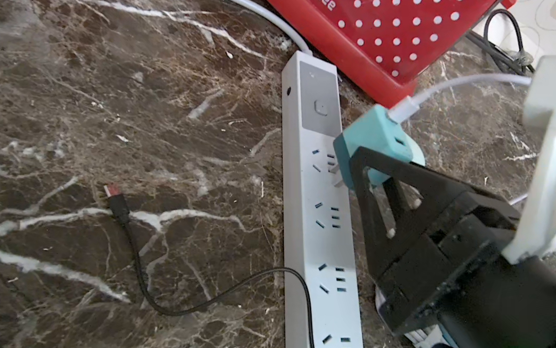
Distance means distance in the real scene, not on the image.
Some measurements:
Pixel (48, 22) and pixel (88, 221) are 13 cm apart.
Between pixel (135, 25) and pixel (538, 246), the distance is 30 cm.
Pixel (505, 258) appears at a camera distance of 16 cm.
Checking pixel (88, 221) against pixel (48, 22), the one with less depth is pixel (88, 221).
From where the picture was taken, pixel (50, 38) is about 25 cm away.
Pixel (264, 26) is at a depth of 35 cm.
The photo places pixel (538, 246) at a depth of 15 cm.
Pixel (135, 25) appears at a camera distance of 28 cm.
